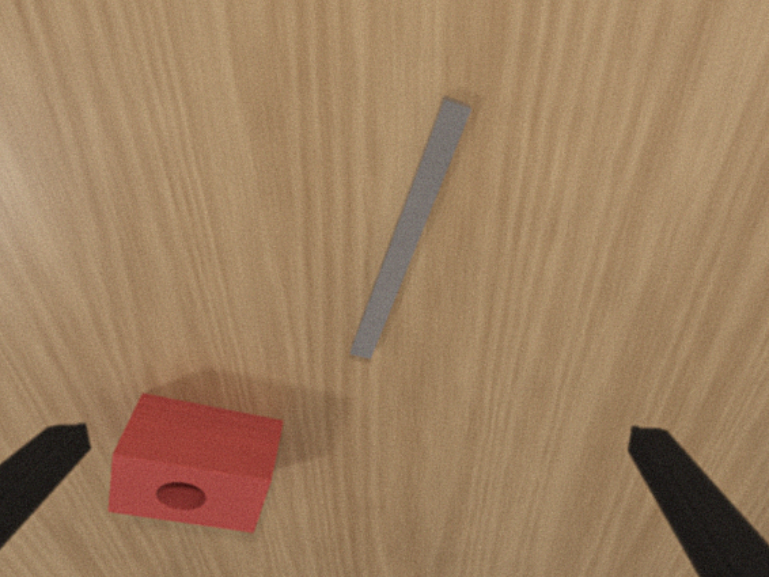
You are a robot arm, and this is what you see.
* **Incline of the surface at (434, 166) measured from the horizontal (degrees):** 0
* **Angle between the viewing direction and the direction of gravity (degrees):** 36
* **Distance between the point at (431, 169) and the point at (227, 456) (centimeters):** 19
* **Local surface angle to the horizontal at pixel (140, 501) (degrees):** 0
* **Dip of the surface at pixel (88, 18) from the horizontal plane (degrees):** 0
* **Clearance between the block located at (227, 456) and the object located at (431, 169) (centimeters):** 7
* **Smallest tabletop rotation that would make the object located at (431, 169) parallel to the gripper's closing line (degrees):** 71
